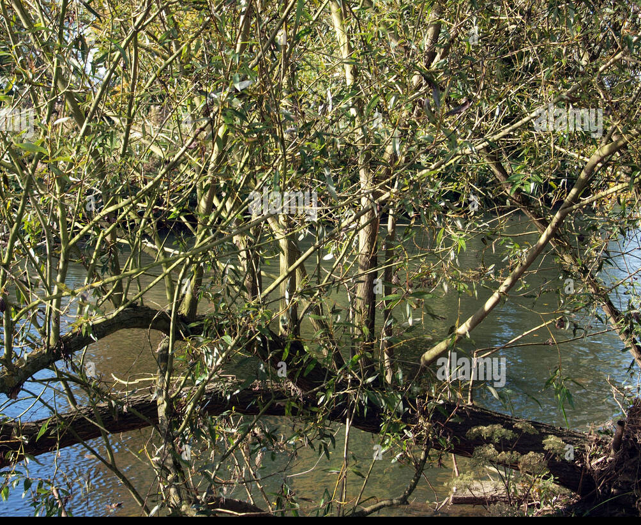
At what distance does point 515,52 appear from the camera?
330cm

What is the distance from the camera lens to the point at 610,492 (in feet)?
17.7

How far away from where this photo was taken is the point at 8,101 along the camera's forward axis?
9.34 feet

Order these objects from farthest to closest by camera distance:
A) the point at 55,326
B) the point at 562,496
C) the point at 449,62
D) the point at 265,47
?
the point at 562,496 → the point at 449,62 → the point at 55,326 → the point at 265,47

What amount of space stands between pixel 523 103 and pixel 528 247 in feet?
3.82

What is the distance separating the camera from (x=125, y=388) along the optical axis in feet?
18.2

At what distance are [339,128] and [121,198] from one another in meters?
1.46

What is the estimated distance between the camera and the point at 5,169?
2.97m

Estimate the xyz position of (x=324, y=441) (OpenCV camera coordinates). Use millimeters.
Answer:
(19, 974, 3593)

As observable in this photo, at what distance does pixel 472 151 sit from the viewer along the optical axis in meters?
3.02

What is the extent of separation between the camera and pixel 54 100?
2614 millimetres

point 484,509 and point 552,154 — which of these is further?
point 484,509

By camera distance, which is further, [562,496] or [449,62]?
[562,496]

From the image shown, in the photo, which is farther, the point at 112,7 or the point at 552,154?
the point at 552,154

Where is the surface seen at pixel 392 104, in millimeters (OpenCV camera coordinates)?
(318, -704, 2884)

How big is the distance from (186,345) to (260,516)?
35.9 inches

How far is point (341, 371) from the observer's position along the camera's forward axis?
3.43 metres

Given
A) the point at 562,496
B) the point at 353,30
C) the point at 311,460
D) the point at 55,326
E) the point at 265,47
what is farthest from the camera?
the point at 311,460

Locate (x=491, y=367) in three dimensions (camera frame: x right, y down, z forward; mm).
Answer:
(1197, 733, 4669)

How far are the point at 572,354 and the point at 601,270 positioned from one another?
194 inches

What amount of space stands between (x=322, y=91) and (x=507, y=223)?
1.97 metres

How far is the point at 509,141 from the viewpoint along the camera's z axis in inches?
170

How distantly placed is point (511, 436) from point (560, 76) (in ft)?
8.51
